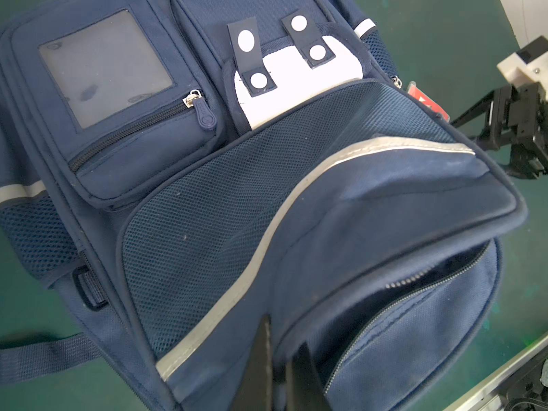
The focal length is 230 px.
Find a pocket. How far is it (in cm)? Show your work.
Location: (122, 101)
Edge pixels: (42, 135), (184, 45)
Span in the image = √((184 − 42)² + (135 − 45)²) = 168 px
True span ≈ 13.3 cm
Depth = focal length × true span / span in the image = 230 × 13.3 / 168 = 18.2 cm
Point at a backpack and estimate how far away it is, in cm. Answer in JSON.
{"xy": [222, 177], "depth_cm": 17.2}
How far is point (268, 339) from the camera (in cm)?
7.4
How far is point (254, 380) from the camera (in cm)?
6.2
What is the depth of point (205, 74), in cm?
20.3
